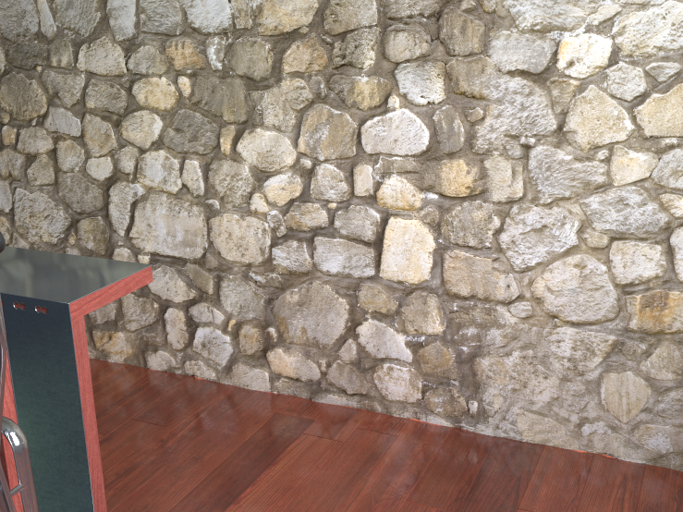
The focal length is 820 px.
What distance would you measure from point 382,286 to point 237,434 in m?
0.65

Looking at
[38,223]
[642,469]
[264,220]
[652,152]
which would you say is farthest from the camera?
[38,223]

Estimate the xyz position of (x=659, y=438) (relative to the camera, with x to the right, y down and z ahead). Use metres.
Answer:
(0.90, 0.52, 2.34)

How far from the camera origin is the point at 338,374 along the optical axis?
2747mm

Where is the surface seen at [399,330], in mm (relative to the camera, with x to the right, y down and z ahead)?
(184, 234, 2596)

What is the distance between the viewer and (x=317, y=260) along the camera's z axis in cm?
266

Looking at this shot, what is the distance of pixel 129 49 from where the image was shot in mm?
2743

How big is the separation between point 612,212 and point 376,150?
2.32 ft

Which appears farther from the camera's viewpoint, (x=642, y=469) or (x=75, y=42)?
(x=75, y=42)

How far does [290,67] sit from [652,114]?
1.06 m

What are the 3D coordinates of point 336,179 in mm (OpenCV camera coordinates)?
(-14, -238, 2546)

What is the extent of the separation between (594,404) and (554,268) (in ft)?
1.38

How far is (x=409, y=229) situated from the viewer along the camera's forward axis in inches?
97.6

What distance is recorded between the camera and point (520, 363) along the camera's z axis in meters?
2.45

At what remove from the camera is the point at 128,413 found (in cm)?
278

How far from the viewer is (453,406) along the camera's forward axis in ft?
8.51

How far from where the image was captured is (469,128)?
2316 millimetres

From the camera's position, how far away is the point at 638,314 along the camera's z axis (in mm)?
2263

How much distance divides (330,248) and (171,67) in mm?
800

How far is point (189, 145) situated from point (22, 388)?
1.16m

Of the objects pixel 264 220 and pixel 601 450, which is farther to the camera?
pixel 264 220

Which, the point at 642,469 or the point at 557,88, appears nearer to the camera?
the point at 557,88

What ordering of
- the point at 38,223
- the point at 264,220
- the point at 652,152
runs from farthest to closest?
the point at 38,223 → the point at 264,220 → the point at 652,152
